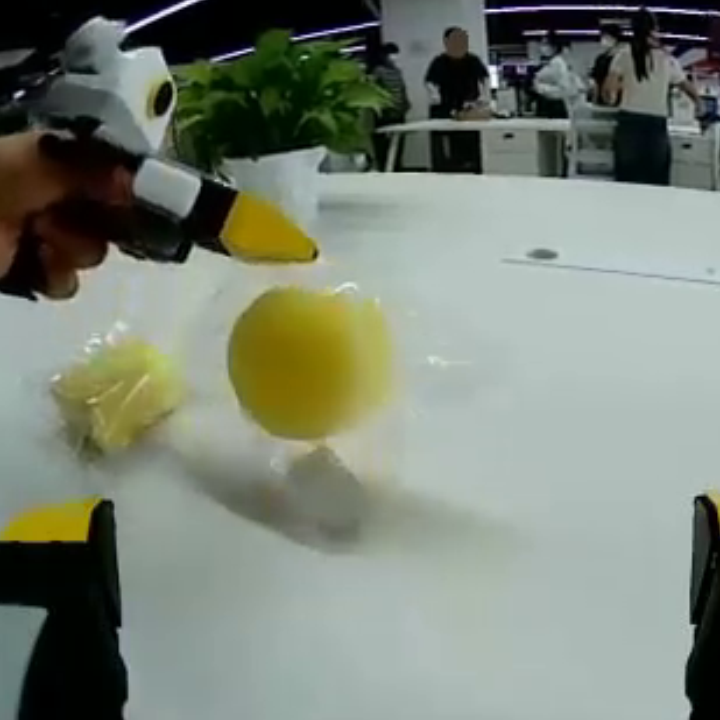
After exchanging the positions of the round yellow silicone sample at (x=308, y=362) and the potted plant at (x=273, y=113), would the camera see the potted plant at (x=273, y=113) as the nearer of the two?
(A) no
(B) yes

(B) yes

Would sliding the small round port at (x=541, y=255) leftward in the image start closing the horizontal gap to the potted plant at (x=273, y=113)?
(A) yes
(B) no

(A) yes

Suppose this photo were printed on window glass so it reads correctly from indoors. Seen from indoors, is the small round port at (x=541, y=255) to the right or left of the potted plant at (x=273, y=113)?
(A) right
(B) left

(A) right

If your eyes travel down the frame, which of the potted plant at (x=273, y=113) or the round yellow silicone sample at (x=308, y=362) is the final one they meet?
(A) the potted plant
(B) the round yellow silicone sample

(B) the round yellow silicone sample

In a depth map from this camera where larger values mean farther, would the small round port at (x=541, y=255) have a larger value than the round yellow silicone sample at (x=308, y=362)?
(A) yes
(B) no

(A) yes

